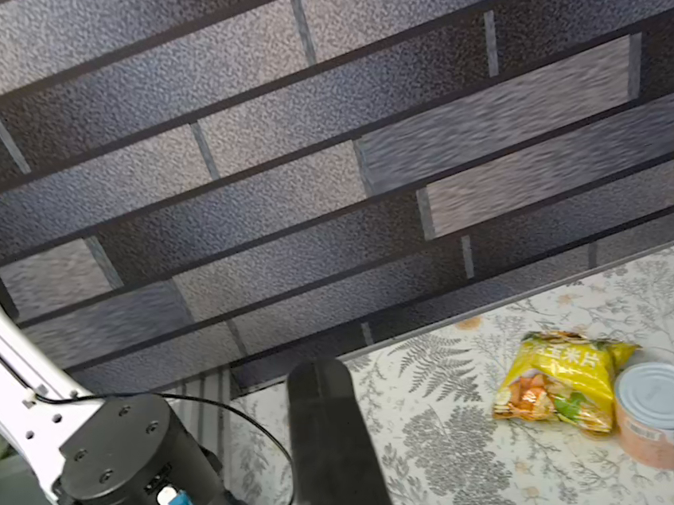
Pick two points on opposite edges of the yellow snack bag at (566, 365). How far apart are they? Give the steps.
Actual size ≈ 9.5 cm
Edges: (556, 420), (573, 333)
Size in the image = √((573 − 556)² + (420 − 333)²) = 89 px
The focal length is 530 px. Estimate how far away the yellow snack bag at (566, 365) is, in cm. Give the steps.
Depth = focal length × actual size / size in the image = 530 × 9.5 / 89 = 56.6 cm
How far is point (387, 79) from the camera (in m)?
0.62
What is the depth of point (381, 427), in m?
0.65
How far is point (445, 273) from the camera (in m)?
0.78
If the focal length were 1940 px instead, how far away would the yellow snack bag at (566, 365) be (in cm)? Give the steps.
Depth = focal length × actual size / size in the image = 1940 × 9.5 / 89 = 207.1 cm
